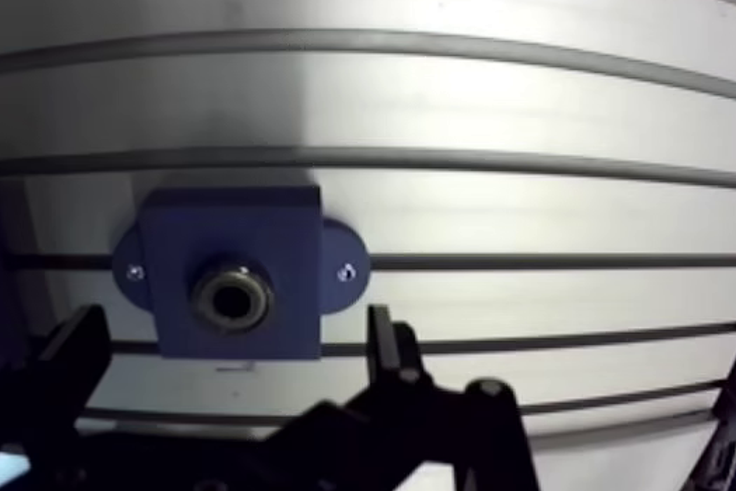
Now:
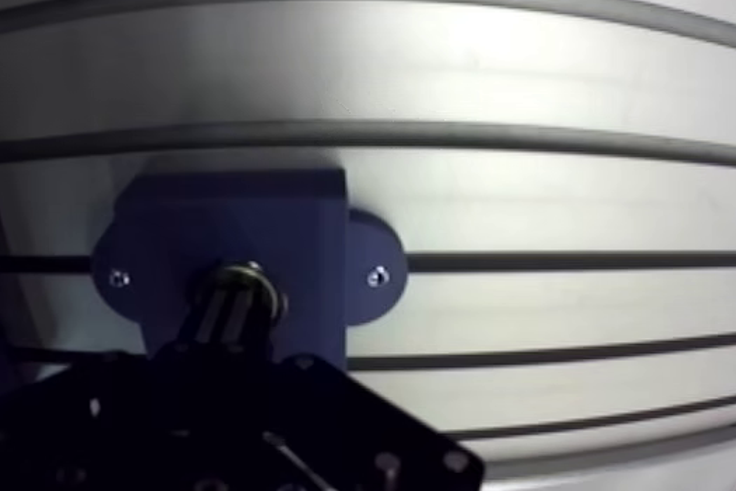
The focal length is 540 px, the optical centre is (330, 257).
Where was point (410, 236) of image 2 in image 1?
[372, 240]
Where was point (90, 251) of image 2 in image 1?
[111, 251]
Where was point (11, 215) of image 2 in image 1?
[42, 219]
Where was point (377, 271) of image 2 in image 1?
[346, 268]
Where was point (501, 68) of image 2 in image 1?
[445, 104]
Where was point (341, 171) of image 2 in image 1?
[317, 188]
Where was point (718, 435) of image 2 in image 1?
[662, 424]
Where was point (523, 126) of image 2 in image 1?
[465, 151]
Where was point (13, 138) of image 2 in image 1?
[48, 154]
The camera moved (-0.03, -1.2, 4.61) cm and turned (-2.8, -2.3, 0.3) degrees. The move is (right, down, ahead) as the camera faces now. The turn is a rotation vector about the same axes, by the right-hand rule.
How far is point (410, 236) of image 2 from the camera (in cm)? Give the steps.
Match in image 1: (372, 240)
Lens distortion: small
Corrected for the turn = (372, 240) rotated by (2.8, 2.3, -0.3) degrees = (394, 213)
Parallax in y = 213 - 236 = -23 px
Pixels from centre = 213 - 257 = -44 px
Depth = (focal length * move down - pixels from centre * move ahead) / parallax = (540 * (-1.2) - (-44) * 4.61) / (-23) = (-648 - (-202.84)) / (-23) = -445.16 / (-23) = 19.4 cm
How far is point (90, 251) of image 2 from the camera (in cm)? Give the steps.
Match in image 1: (111, 251)
Lens distortion: too large to triangulate
Depth: about 19.8 cm
